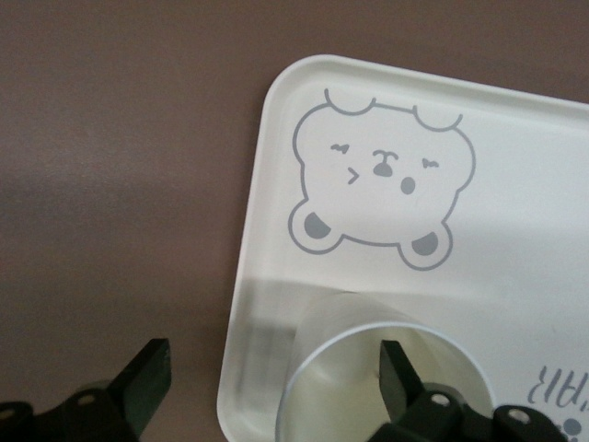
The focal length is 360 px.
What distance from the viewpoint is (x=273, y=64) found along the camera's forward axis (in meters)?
0.196

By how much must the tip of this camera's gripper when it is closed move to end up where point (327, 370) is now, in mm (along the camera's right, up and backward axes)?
(27, -20, -37)

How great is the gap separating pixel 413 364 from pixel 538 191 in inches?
4.79

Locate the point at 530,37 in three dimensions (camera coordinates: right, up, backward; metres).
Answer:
(0.133, 0.107, -0.201)

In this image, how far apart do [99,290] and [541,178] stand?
0.850 ft

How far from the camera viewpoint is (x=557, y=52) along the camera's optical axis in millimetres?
202

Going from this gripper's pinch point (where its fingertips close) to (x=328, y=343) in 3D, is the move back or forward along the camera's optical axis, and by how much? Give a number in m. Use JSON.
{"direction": "back", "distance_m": 0.026}

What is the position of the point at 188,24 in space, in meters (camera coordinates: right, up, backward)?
(-0.060, 0.110, -0.193)

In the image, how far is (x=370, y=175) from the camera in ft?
0.652

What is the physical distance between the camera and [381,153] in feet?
0.650

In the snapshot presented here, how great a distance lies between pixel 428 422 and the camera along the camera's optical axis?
95mm

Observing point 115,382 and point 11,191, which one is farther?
point 11,191

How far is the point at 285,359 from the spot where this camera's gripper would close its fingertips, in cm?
4.0

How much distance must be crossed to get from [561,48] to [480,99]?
0.194ft

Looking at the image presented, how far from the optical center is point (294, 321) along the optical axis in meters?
0.201

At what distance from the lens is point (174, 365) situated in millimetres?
202

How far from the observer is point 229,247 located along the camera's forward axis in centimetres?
20.0

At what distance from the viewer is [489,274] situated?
0.673 ft

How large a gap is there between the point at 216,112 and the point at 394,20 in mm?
112

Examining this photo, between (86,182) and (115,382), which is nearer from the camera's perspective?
(115,382)

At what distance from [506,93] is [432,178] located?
5.8 centimetres

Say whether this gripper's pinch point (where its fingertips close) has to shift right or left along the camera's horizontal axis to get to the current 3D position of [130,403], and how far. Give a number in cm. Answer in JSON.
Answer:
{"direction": "left", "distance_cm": 4.5}

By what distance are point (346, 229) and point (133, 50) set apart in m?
0.152

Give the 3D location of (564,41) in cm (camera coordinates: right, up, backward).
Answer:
(15.2, 10.4, -20.2)

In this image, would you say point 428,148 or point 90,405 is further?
point 428,148
